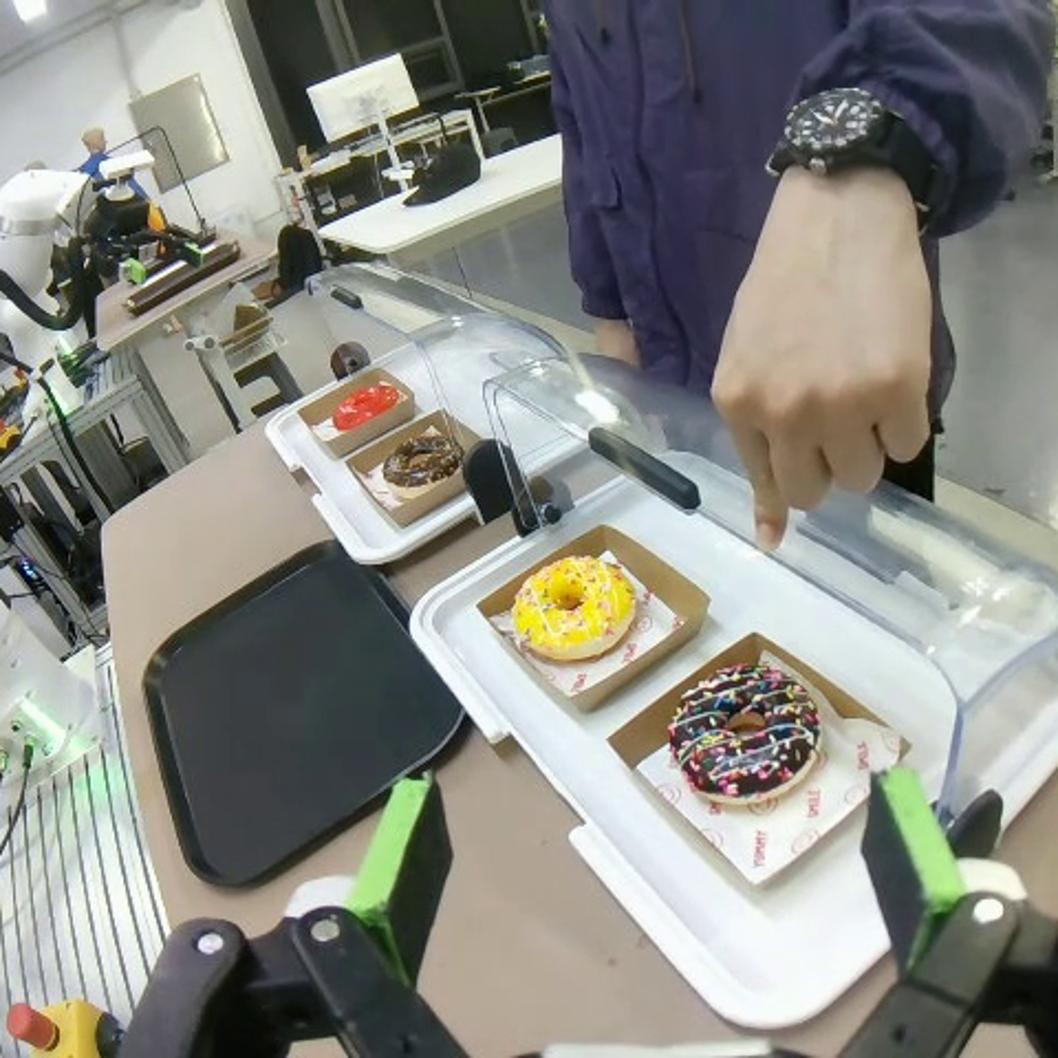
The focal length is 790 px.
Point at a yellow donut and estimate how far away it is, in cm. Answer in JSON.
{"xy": [571, 611], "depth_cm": 58.3}
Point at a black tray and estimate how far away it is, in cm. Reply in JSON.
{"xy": [298, 699], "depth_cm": 62.7}
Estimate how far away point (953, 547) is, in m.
0.368
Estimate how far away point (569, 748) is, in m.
0.525
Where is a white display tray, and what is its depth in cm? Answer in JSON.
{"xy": [779, 948], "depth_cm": 38.9}
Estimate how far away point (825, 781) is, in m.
0.458
